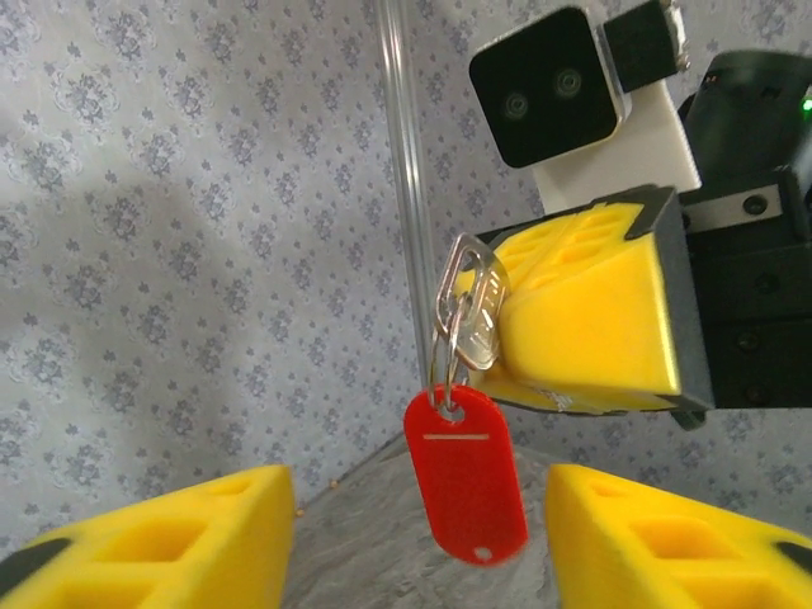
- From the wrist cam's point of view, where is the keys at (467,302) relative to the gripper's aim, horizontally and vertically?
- right by 0.3 inches, then up by 1.3 inches
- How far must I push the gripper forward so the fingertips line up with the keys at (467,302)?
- 0.6 inches
